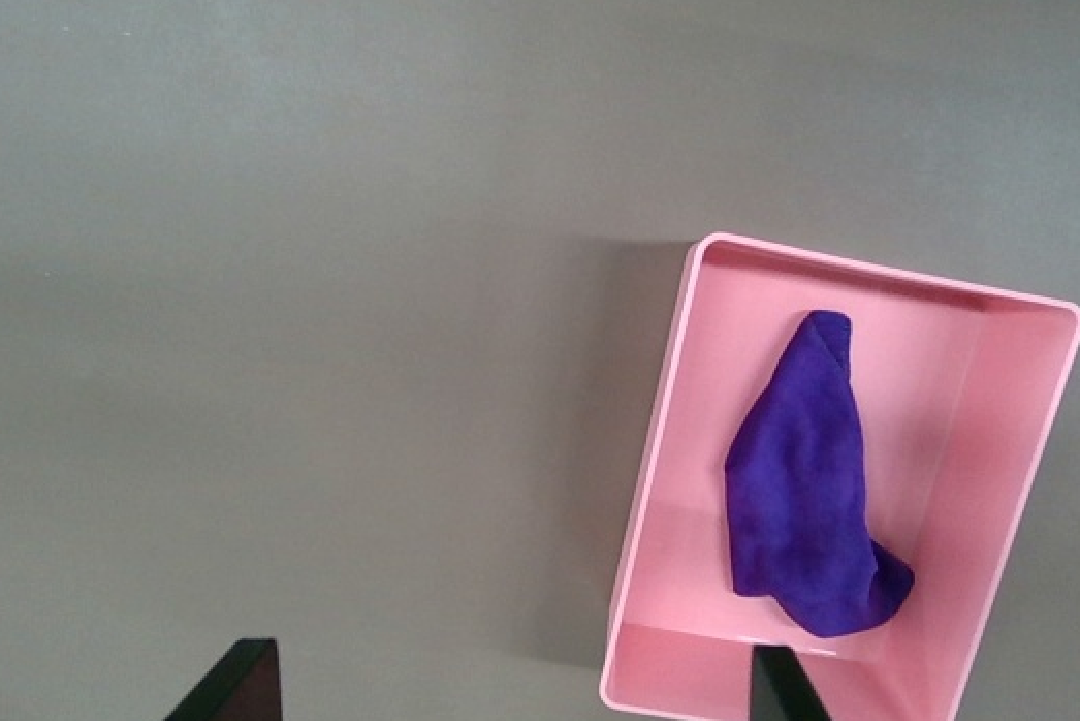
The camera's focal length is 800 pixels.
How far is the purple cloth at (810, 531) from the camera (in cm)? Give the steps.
Physical size: about 20.4 cm
Opposite edges: (772, 377), (837, 635)
Apparent size = sqrt((837 - 772)^2 + (635 - 377)^2) = 266 px
Distance from the camera = focal length * physical size / apparent size = 800 * 20.4 / 266 = 61.4 cm
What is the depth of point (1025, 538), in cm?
61.5
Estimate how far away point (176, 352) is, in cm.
58.5
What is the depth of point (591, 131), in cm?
55.1
